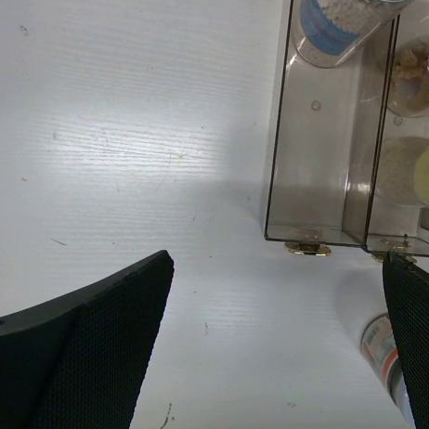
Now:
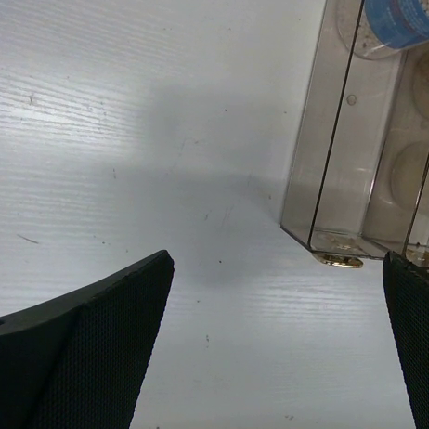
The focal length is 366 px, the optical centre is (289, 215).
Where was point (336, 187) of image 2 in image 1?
[308, 185]
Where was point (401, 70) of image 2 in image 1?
[362, 73]
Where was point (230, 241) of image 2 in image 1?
[217, 239]
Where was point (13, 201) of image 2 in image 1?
[46, 213]
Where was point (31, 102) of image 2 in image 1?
[54, 138]
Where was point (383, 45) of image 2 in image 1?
[325, 53]
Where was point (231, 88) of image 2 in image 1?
[205, 109]
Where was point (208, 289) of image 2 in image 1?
[202, 281]
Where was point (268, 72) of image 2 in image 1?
[236, 92]
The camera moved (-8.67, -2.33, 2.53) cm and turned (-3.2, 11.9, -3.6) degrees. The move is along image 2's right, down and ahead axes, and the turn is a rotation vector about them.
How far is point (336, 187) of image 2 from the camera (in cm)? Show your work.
In image 1: (308, 185)
Lens distortion: small
Without the rotation = (308, 185) rotated by (3.2, -11.9, 3.6) degrees = (234, 163)
Disparity in x = 234 - 336 = -102 px
Pixels from centre = 234 - 289 = -55 px
Depth = (focal length × move right - pixels from centre × move ahead) / disparity = (366 × (-8.67) - (-55) × 2.53) / (-102) = (-3173.22 - (-139.15)) / (-102) = -3034.07 / (-102) = 29.7 cm
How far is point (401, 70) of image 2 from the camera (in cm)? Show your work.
In image 1: (362, 73)
Lens distortion: small
Without the rotation = (362, 73) rotated by (3.2, -11.9, 3.6) degrees = (295, 55)
Disparity in x = 295 - 401 = -106 px
Pixels from centre = 295 - 289 = 6 px
Depth = (focal length × move right - pixels from centre × move ahead) / disparity = (366 × (-8.67) - 6 × 2.53) / (-106) = (-3173.22 - 15.18) / (-106) = -3188.4 / (-106) = 30.1 cm
